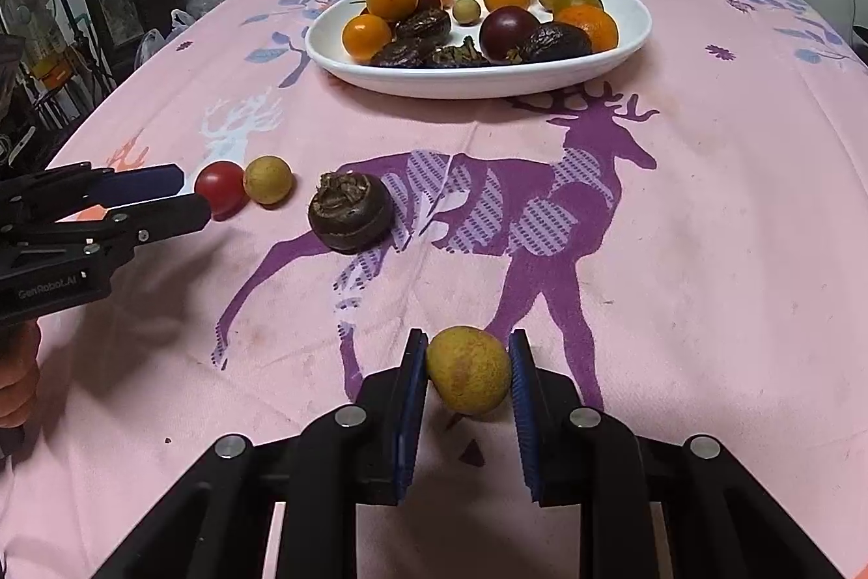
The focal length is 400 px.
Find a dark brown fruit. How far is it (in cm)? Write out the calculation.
Location: (350, 211)
Edge pixels: (349, 255), (352, 172)
Size in the image = √((352 − 349)² + (255 − 172)²) = 83 px
Real size ≈ 3.6 cm
Distance from the camera = focal length × real size ÷ size in the image = 400 × 3.6 ÷ 83 = 17.3 cm
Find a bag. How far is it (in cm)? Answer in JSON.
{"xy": [161, 32], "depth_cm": 89.8}
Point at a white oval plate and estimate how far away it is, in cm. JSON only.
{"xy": [630, 51], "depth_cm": 19.8}
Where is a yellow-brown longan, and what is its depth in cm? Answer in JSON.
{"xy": [268, 180], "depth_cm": 18.1}
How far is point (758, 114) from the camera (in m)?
0.203
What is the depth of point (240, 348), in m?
0.144
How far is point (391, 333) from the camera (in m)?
0.144
